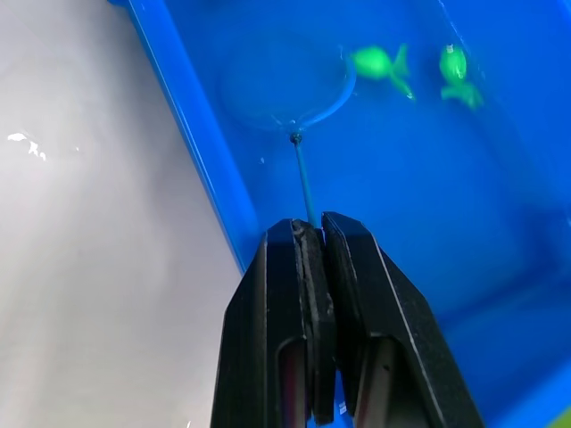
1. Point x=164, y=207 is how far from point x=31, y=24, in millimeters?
around 121 millimeters
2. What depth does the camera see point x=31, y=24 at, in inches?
around 7.1 inches
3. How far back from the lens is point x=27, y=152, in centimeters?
around 16.7 centimeters
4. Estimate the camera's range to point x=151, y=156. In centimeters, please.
around 17.4 centimeters
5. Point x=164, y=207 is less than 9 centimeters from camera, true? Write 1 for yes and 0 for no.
0
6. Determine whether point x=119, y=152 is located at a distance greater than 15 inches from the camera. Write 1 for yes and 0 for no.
0
